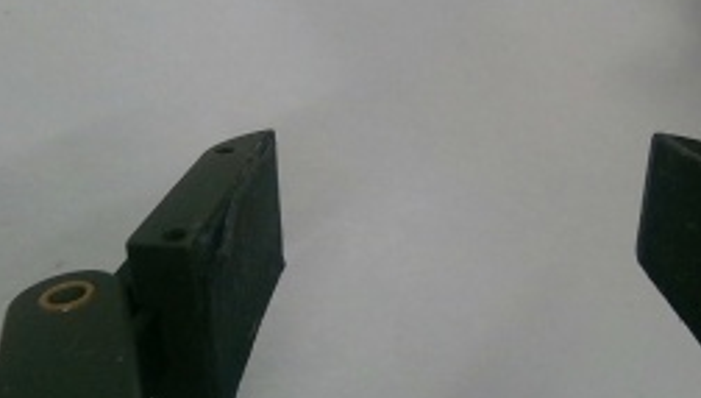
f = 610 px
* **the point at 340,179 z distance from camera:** 18 centimetres
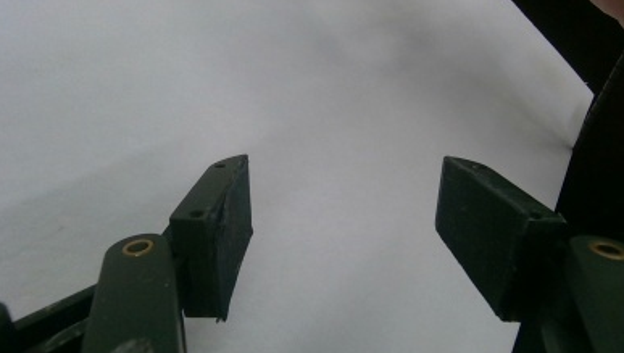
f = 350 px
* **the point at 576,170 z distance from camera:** 35 centimetres
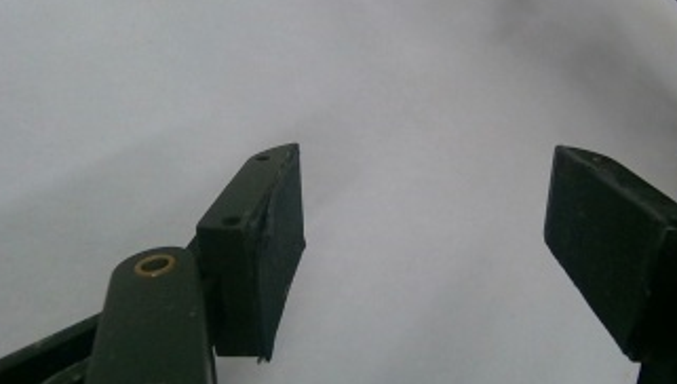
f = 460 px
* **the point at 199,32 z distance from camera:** 18 centimetres
